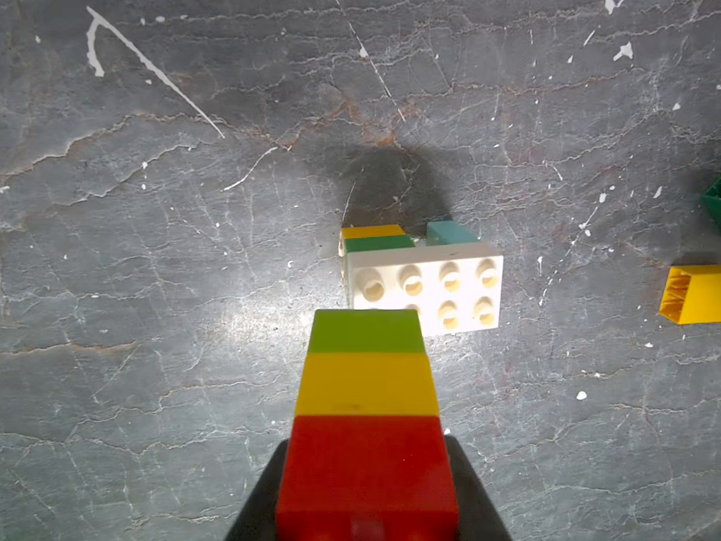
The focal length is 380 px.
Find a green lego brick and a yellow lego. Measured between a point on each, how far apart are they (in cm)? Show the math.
Green lego brick: pixel (344, 329), depth ≈ 9.9 cm
Yellow lego: pixel (701, 295), depth ≈ 23.5 cm
Difference in the image plane ≈ 21.4 cm
Depth difference = 23.5 − 9.9 = 13.6 cm
Straight-line distance = √(difference in the image plane² + depth difference²) = √(21.4² + 13.6²) = 25.4 cm
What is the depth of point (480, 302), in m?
0.161
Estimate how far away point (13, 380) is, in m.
0.201
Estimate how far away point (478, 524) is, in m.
0.066
